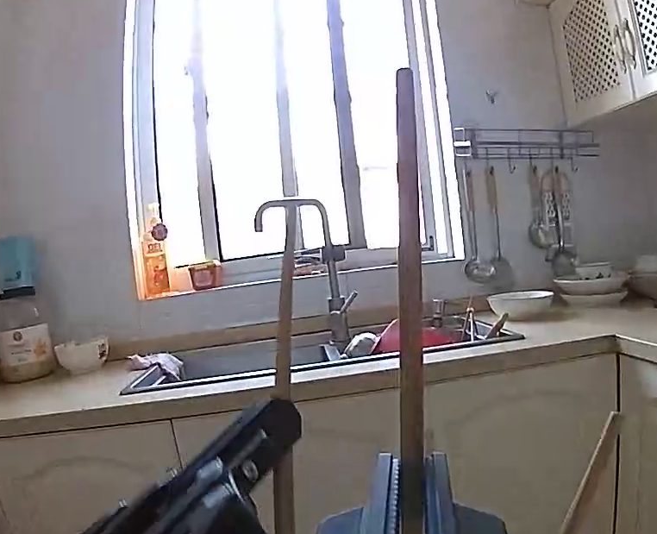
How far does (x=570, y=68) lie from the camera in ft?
4.856

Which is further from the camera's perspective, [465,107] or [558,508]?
[465,107]

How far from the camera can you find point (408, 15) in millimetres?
1623

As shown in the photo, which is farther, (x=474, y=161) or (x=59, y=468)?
(x=474, y=161)

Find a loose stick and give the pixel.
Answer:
(585, 486)

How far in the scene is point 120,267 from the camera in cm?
143.1

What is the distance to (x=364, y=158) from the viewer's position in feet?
5.304

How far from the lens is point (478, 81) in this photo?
1.537 metres

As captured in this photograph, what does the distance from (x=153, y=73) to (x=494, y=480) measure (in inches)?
59.30

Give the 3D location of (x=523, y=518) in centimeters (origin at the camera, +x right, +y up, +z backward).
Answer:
(38.3, -49.9, -92.5)

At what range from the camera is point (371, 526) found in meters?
0.088

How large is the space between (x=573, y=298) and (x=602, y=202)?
0.400 meters

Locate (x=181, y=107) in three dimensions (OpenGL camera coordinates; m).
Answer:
(-0.467, 0.503, -1.577)

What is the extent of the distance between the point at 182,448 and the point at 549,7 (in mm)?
1668

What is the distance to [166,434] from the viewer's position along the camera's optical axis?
2.889 ft

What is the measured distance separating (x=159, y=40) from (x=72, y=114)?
0.375m

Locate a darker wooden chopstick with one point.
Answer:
(406, 288)

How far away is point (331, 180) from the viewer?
1.608 m

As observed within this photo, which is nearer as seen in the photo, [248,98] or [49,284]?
[49,284]
